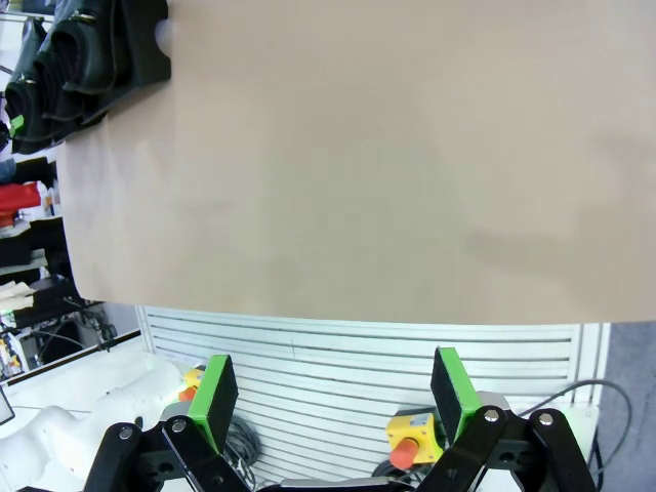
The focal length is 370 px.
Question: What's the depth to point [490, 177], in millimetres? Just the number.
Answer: 335

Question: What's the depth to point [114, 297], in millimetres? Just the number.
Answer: 716

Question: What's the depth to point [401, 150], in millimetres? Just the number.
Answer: 372

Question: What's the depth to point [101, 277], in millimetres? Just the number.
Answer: 729

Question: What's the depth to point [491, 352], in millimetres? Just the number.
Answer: 499

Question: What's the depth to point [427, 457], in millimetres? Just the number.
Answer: 512

